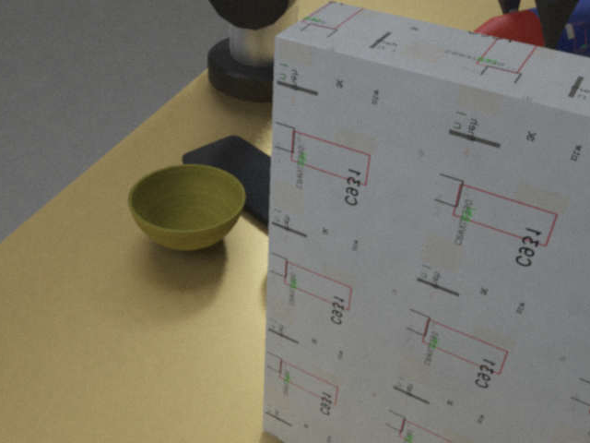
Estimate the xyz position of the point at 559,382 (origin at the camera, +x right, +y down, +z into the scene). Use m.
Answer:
(0.117, 0.071, 0.302)

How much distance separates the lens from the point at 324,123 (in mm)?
291

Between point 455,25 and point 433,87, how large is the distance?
851 mm

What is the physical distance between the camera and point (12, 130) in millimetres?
2185

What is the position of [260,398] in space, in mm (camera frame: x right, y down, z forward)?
(-24, 124, 469)

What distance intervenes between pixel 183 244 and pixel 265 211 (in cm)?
10.1

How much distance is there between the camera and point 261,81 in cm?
79.8

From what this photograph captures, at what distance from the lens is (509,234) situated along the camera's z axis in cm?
27.5

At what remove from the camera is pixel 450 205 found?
282 millimetres

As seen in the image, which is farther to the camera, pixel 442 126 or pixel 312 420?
pixel 312 420

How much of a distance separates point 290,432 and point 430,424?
0.354 ft

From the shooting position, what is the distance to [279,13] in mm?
749

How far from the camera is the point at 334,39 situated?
27.9 centimetres

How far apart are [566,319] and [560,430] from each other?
66 mm

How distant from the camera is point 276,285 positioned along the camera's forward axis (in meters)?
0.36

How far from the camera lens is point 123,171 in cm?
68.6

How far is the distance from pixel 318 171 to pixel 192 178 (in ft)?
1.12

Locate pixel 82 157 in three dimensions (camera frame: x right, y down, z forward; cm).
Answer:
(-67.1, -20.2, 207.6)

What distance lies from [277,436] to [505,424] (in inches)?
6.49
